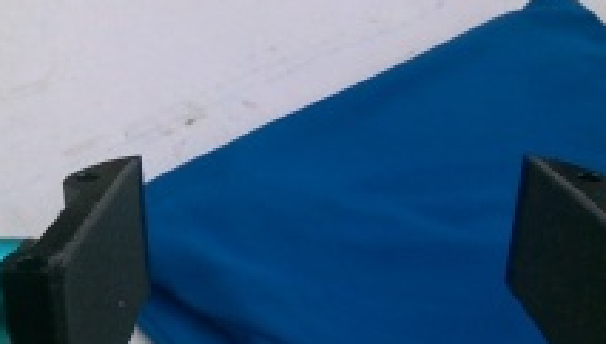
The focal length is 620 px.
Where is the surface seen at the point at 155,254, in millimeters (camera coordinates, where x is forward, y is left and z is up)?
(211, 51, -29)

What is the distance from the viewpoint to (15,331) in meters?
0.073

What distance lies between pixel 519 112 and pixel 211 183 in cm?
17.1

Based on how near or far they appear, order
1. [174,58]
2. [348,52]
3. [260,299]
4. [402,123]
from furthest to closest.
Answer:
[348,52]
[174,58]
[402,123]
[260,299]

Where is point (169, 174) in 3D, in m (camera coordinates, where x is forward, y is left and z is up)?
(0.245, 0.054, -0.001)

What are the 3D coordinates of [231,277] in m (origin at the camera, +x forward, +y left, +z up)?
(0.206, 0.024, -0.035)

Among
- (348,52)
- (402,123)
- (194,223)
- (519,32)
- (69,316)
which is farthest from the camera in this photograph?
(519,32)

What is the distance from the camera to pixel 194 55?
32.8 cm

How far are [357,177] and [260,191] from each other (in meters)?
0.046

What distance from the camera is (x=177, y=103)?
29.3 centimetres

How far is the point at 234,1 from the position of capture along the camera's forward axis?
0.381m

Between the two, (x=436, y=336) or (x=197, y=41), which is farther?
(x=197, y=41)

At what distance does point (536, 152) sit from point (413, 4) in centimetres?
15.6

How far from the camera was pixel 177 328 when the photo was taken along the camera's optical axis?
195 mm

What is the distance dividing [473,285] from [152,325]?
0.377ft

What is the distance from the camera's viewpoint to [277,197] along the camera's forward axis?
0.792ft

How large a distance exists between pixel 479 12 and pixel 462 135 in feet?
0.495

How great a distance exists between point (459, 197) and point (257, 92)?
0.366ft

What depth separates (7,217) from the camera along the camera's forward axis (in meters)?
0.224

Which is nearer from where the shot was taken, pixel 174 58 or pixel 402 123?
pixel 402 123

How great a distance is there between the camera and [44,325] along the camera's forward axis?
0.072 meters

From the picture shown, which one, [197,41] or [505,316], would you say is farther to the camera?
[197,41]

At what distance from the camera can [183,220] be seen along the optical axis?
0.225 meters
